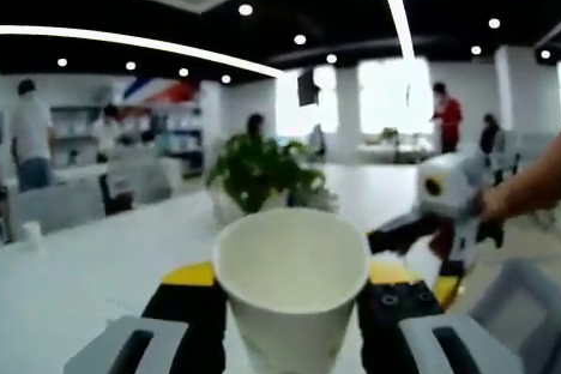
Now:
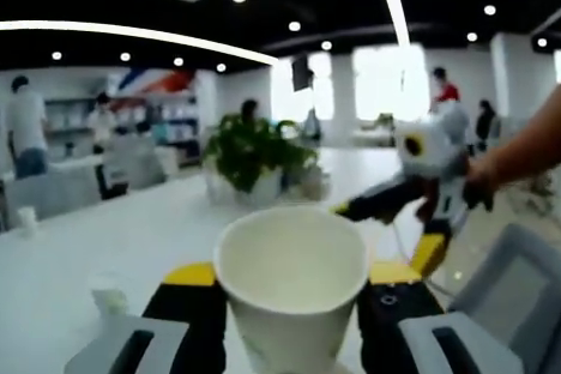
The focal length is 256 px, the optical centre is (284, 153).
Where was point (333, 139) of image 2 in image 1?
[337, 153]
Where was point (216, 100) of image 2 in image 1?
[221, 111]
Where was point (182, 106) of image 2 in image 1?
[187, 116]
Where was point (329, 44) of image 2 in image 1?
[333, 58]
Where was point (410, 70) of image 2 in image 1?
[416, 84]
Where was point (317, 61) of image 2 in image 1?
[321, 74]
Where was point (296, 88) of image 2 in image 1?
[302, 103]
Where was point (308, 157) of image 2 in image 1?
[316, 179]
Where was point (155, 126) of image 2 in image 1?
[159, 136]
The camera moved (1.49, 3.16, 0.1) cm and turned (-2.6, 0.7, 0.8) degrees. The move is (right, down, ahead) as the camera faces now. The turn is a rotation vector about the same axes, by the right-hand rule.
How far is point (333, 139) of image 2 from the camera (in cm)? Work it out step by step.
In image 1: (337, 153)
Lens distortion: small
Corrected for the turn = (337, 153) rotated by (2.6, -0.7, -0.8) degrees = (334, 141)
Disparity in y = 141 − 139 = 2 px, too small to triangulate
Depth by eye ≈ 559.2 cm
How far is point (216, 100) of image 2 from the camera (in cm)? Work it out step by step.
In image 1: (221, 111)
Lens distortion: small
Corrected for the turn = (221, 111) rotated by (2.6, -0.7, -0.8) degrees = (216, 100)
Disparity in x = 216 − 216 = 0 px, too small to triangulate
Depth by eye ≈ 645.8 cm
